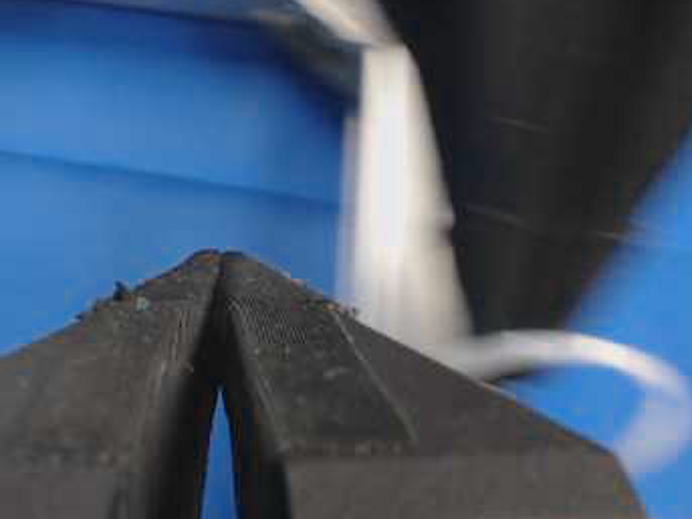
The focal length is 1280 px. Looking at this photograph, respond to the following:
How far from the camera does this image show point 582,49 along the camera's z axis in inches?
7.87

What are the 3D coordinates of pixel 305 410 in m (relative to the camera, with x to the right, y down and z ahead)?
(-0.003, 0.010, 0.089)

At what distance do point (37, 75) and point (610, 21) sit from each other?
171 millimetres

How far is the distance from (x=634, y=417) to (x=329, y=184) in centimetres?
9.0

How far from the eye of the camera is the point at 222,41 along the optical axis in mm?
344

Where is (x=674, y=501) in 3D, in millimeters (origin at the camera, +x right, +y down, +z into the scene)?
(69, 51, 281)

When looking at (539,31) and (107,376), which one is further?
(539,31)

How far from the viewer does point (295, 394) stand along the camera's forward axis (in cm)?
9.3

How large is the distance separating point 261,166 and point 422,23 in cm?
11.4

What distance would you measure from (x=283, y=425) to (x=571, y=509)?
21 mm

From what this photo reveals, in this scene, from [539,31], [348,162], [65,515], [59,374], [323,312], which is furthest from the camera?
[348,162]

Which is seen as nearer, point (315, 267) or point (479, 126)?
point (479, 126)

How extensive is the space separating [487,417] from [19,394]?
0.107ft

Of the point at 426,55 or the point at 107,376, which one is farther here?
the point at 426,55

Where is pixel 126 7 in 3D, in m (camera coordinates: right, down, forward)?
(-0.060, -0.069, 0.345)

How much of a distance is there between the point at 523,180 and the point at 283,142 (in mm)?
131

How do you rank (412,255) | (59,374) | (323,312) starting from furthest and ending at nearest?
1. (412,255)
2. (323,312)
3. (59,374)

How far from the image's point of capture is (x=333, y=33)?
33.2 cm

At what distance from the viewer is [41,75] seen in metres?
0.323

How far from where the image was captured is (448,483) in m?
0.074

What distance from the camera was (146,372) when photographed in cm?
9.8

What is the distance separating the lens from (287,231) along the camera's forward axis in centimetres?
30.7

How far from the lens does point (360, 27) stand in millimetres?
326
